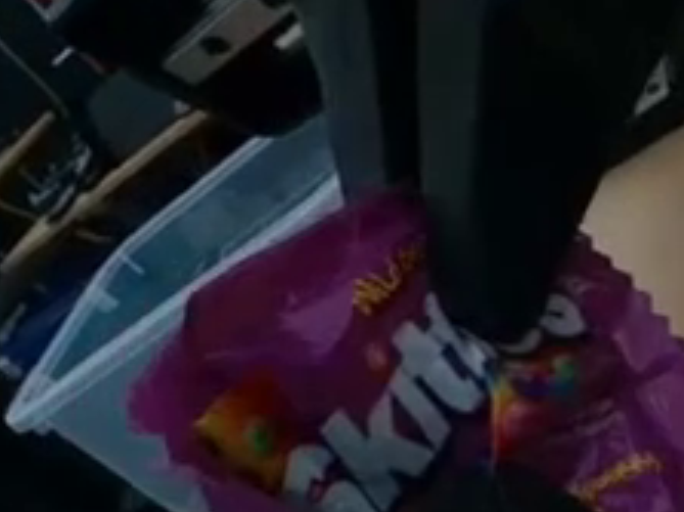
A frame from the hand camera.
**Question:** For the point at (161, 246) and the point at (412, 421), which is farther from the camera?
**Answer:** the point at (161, 246)

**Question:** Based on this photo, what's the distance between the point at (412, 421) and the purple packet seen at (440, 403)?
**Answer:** 0.4 centimeters

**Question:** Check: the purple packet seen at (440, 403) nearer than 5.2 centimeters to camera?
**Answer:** nope

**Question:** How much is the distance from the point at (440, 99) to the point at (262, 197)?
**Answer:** 49.8 centimeters

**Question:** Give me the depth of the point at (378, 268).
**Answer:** 11.4 centimeters

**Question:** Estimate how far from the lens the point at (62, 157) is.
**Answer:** 376.6 centimeters

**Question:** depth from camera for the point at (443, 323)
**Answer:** 11.2 centimeters

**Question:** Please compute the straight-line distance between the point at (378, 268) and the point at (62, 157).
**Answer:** 381.3 centimeters

